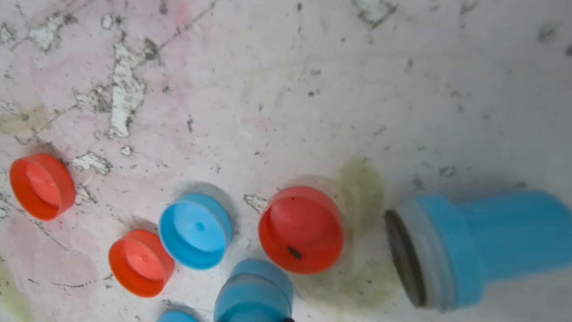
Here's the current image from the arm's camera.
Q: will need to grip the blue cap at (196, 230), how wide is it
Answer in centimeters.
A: 2.6 cm
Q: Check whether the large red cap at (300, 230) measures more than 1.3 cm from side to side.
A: yep
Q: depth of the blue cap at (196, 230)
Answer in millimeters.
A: 110 mm
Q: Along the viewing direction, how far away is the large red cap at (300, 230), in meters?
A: 0.096 m
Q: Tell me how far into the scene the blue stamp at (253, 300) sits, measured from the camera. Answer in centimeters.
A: 9.4 cm
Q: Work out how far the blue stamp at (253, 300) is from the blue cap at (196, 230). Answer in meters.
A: 0.032 m
